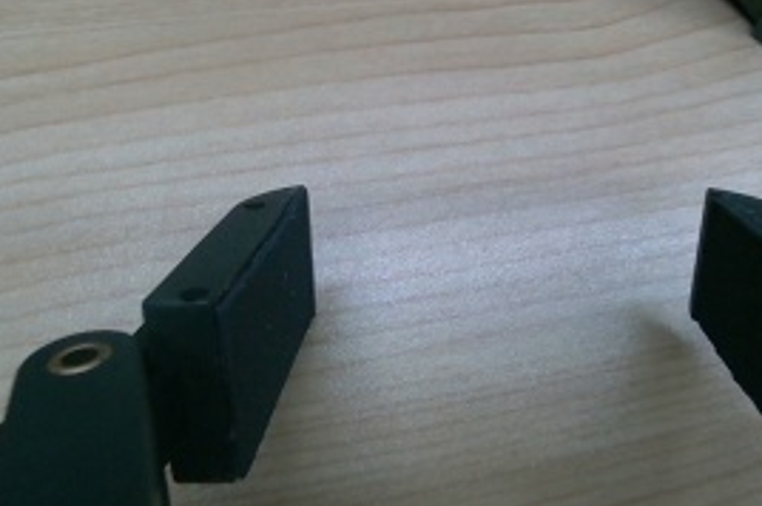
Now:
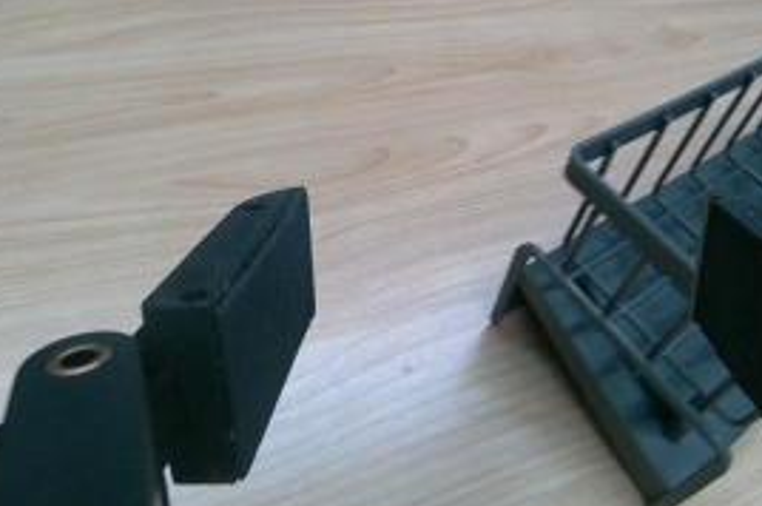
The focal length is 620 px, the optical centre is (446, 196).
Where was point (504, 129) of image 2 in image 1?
out of view
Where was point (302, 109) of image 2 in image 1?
out of view
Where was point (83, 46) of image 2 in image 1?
out of view
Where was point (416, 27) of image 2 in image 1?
out of view
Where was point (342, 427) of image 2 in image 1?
[686, 95]
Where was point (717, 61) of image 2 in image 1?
out of view
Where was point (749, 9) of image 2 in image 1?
out of view
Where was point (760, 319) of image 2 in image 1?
on the gripper
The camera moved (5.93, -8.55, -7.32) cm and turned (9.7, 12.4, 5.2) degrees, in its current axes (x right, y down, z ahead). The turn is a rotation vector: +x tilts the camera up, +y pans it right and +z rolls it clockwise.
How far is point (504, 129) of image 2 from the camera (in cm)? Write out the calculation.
Match in image 1: out of view, so can't triangulate
Depth ≈ 34.1 cm
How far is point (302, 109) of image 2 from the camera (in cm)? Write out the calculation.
Match in image 1: out of view, so can't triangulate
Depth ≈ 32.4 cm
